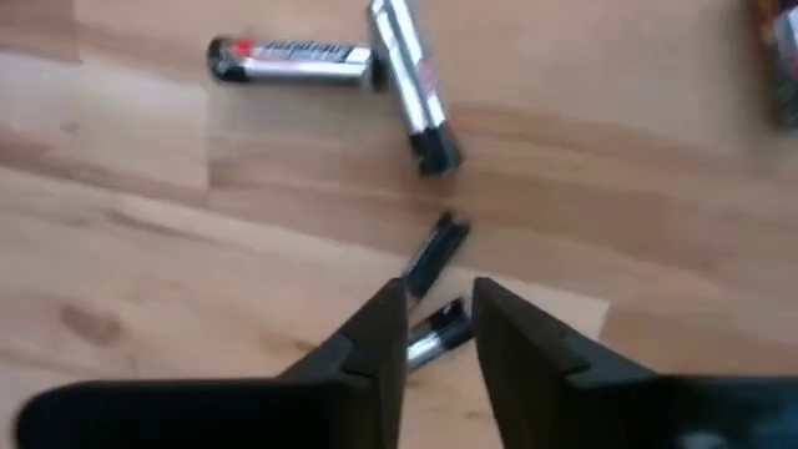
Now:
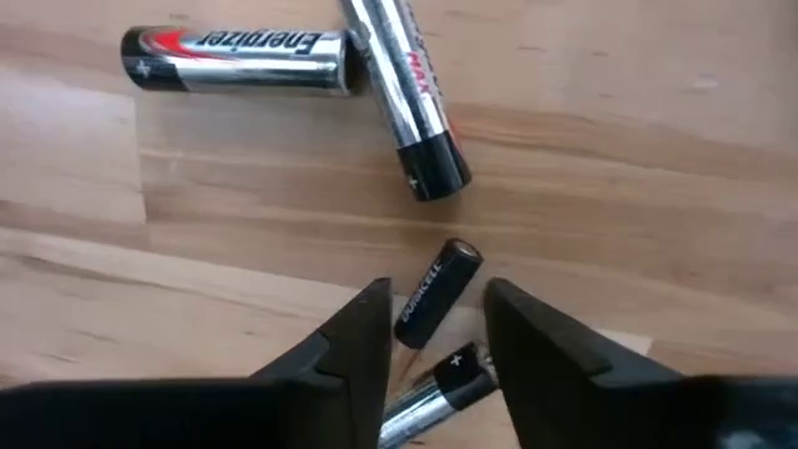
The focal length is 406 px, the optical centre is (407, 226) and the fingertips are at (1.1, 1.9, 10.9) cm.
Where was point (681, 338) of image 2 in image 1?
[633, 302]
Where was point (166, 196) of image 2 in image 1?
[226, 168]
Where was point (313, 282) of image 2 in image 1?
[338, 241]
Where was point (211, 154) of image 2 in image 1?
[263, 136]
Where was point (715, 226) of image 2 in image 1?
[661, 210]
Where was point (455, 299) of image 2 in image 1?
[448, 259]
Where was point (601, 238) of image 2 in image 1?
[569, 214]
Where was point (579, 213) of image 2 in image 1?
[549, 193]
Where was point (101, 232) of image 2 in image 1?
[174, 194]
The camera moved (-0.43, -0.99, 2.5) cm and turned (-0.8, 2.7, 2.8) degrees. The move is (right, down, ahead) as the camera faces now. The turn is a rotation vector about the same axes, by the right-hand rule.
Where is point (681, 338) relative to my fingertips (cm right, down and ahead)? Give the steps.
In image 1: (633, 302)
Lens distortion: small
With the camera's turn undone = (633, 302) rotated by (0.8, -2.7, -2.8) degrees = (611, 284)
Parallax in x = 611 - 681 = -70 px
Pixels from centre = 611 - 407 = 204 px
Depth = (focal length * move right - pixels from centre * move ahead) / parallax = (406 * (-0.43) - 204 * 2.5) / (-70) = (-174.58 - 510) / (-70) = -684.58 / (-70) = 9.8 cm
Right of the camera = (x - centre x) * depth / focal length = (681 - 407) * 9.8 / 406 = 6.6 cm
Down from the camera = (y - centre y) * depth / focal length = (338 - 226) * 9.8 / 406 = 2.7 cm
Offset = (right, down, depth) - fingertips = (6.6, 2.7, 9.8) - (1.1, 1.9, 10.9) = (5.5, 0.8, -1.1) cm
If I closed now, would that point be between the fingertips? no
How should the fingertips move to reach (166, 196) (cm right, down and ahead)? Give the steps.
In image 1: (226, 168)
Lens distortion: small
With the camera's turn undone = (226, 168) rotated by (0.8, -2.7, -2.8) degrees = (199, 170)
Parallax in x = 199 - 166 = 33 px
Pixels from centre = 199 - 407 = -208 px
Depth = (focal length * move right - pixels from centre * move ahead) / parallax = (406 * (-0.43) - (-208) * 2.5) / 33 = (-174.58 - (-520)) / 33 = 345.42 / 33 = 10.5 cm
Right of the camera = (x - centre x) * depth / focal length = (166 - 407) * 10.5 / 406 = -6.2 cm
Down from the camera = (y - centre y) * depth / focal length = (196 - 226) * 10.5 / 406 = -0.8 cm
Offset = (right, down, depth) - fingertips = (-6.2, -0.8, 10.5) - (1.1, 1.9, 10.9) = (-7.3, -2.7, -0.4) cm
If I closed now, would that point be between the fingertips? no
